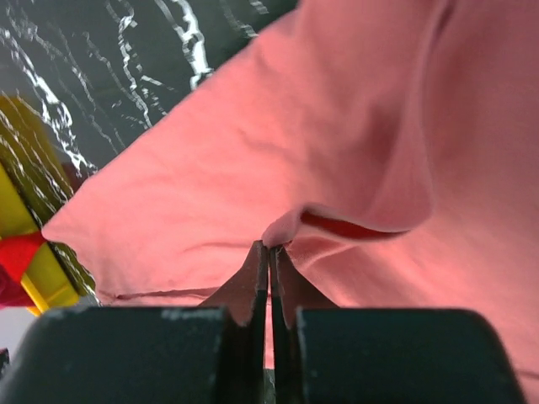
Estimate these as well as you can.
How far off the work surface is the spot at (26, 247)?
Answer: The spot at (26, 247) is 1.5 inches above the work surface.
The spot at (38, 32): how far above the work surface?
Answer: Relative to the work surface, the height of the spot at (38, 32) is 0.0 inches.
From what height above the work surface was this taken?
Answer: The lens's height over the work surface is 5.9 inches.
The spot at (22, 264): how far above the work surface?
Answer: The spot at (22, 264) is 2.1 inches above the work surface.
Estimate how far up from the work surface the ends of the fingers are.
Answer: The fingertips are 2.3 inches off the work surface.
